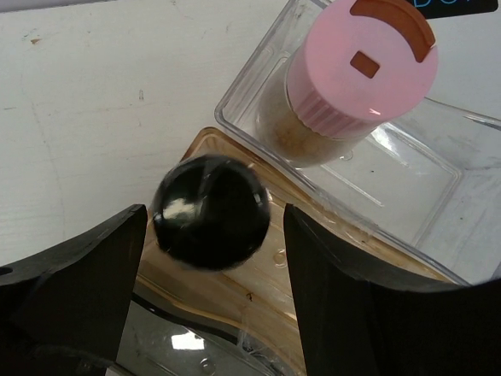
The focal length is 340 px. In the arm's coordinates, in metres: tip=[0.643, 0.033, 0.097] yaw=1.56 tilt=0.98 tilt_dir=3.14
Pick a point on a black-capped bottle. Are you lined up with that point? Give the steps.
Black-capped bottle: pixel (209, 212)
Going straight down, the gripper lands at: (213, 213)
Error right in the picture ≈ 0.000 m
Error up in the picture ≈ 0.001 m
Picture right, in the arm's axes = (cos(yaw), sin(yaw)) = (cos(1.56), sin(1.56)) = (0.011, 1.000)
Picture up, in the arm's axes = (-sin(yaw), cos(yaw)) = (-1.000, 0.011)
Move = error right × picture right + error up × picture up = 0.000 × (0.011, 1.000) + 0.001 × (-1.000, 0.011) = (-0.001, 0.000) m
New position = tip + move = (0.643, 0.033) + (-0.001, 0.000) = (0.642, 0.033) m
Length of the move = √((-0.001)² + 0.000²) = 0.001 m
Lined up (within 0.02 m)? 0.001 < 0.02, so yes
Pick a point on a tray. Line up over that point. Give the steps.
Tray: pixel (407, 171)
Going straight down, the gripper lands at: (213, 213)
Error right in the picture ≈ 0.126 m
Error up in the picture ≈ 0.027 m
Picture right, in the arm's axes = (cos(yaw), sin(yaw)) = (cos(1.56), sin(1.56)) = (0.011, 1.000)
Picture up, in the arm's axes = (-sin(yaw), cos(yaw)) = (-1.000, 0.011)
Move = error right × picture right + error up × picture up = 0.126 × (0.011, 1.000) + 0.027 × (-1.000, 0.011) = (-0.026, 0.126) m
New position = tip + move = (0.643, 0.033) + (-0.026, 0.126) = (0.617, 0.159) m
Length of the move = √((-0.026)² + 0.126²) = 0.129 m
Lined up to begin with (within 0.02 m)? 0.129 ≥ 0.02, so no
